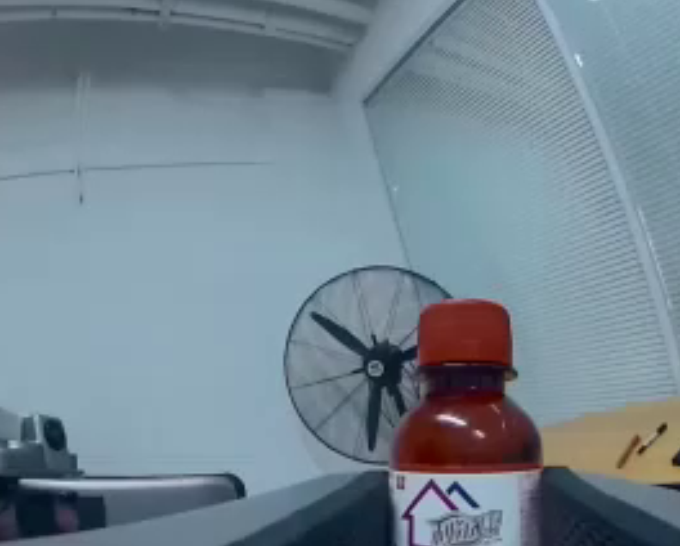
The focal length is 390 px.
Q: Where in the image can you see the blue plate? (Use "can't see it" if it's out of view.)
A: can't see it
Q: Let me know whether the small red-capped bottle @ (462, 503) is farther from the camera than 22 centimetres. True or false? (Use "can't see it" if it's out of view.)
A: False
